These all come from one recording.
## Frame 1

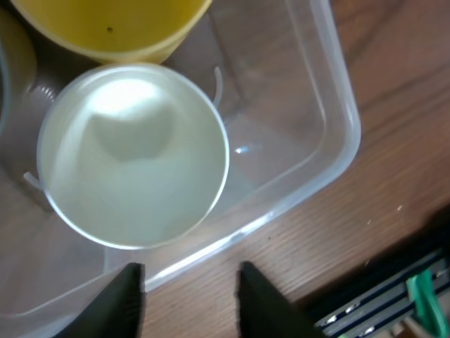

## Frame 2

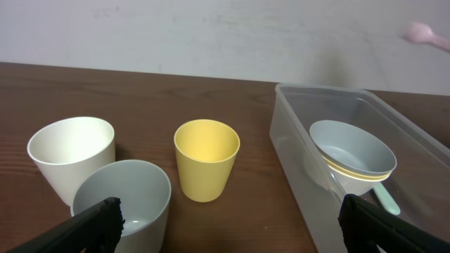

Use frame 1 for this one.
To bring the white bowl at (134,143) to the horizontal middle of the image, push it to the right.
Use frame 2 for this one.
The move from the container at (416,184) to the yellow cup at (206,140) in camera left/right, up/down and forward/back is 28.6 centimetres left, 6.1 centimetres up and 0.8 centimetres back.
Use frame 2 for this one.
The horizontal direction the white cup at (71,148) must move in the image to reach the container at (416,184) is right.
